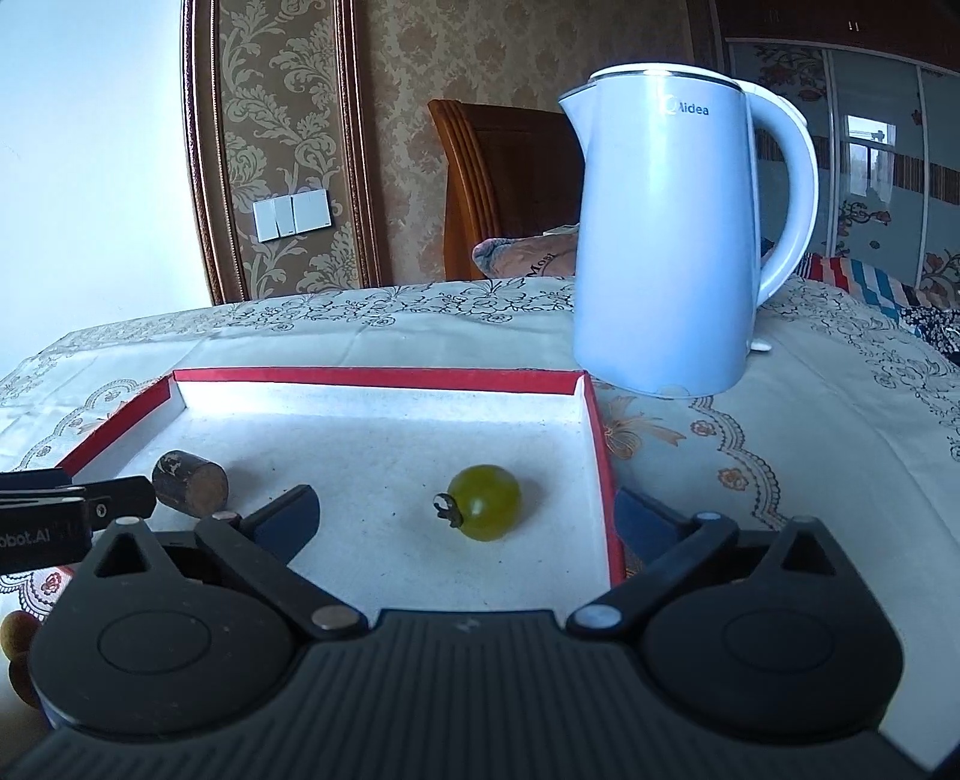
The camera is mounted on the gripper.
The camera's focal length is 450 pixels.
Should a centred tool travel away from or towards the right side of the frame to grab the kettle?
towards
Which edge should a side-to-side scan start from, left or right, if the green tomato @ (481,499) is meant to come after the kettle?
right
If the green tomato @ (481,499) is ranked as less distant from the camera than the kettle, is that ranking wrong or correct?
correct
If the camera can't move and both are equally far away, which of the green tomato @ (481,499) or the kettle would need a more wide-angle setting to fill the picture?
the kettle
